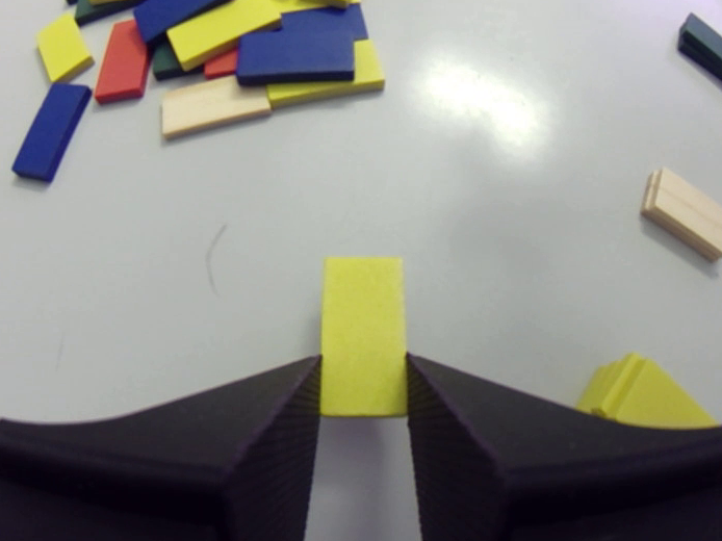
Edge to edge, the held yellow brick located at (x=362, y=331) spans 2.4 cm.
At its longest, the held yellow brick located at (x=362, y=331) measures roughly 4.6 cm.
